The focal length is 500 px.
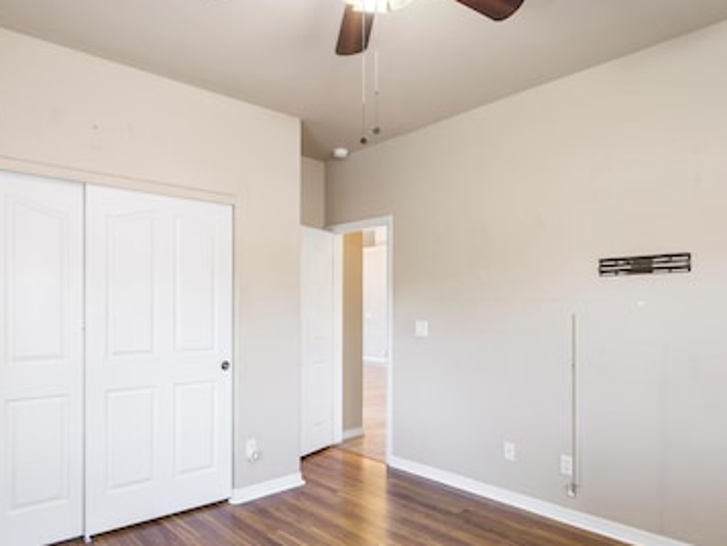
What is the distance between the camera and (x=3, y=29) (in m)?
2.71

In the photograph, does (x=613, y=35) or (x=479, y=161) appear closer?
(x=613, y=35)

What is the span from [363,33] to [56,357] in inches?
93.1

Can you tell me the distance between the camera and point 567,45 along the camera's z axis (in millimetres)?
2874

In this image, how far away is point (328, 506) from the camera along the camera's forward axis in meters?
3.26

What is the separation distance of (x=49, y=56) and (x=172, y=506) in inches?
108

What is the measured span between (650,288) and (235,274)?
2622 mm

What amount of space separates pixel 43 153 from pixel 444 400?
121 inches

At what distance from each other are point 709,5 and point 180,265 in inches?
127

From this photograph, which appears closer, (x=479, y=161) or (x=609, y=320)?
(x=609, y=320)

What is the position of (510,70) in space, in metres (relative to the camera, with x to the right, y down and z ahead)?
(0.89, -1.22, 3.16)

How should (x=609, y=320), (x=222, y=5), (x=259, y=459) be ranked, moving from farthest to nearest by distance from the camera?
(x=259, y=459), (x=609, y=320), (x=222, y=5)

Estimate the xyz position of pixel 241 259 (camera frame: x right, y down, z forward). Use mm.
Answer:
(-868, -75, 3546)

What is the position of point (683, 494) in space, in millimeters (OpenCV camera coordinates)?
(1721, 1200, 2594)

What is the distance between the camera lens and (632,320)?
9.42 feet

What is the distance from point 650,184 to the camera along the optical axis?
2.87 meters

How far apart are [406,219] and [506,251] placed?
99 centimetres

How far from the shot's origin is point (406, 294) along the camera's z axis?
4.17m

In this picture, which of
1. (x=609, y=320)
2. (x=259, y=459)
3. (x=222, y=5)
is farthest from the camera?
(x=259, y=459)

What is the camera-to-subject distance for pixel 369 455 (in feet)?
14.5

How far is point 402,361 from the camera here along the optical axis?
415 centimetres

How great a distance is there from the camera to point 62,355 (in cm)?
281
